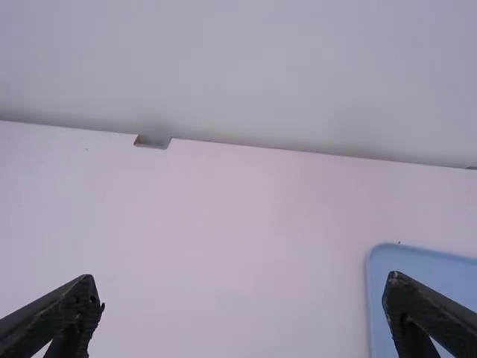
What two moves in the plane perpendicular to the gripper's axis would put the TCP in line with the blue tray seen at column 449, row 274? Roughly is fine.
To center the blue tray seen at column 449, row 274 on the tool axis, the gripper moves 267 millimeters to the right and 194 millimeters down.

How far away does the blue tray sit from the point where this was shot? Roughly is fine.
Measured from the camera, the blue tray is 370 millimeters away.

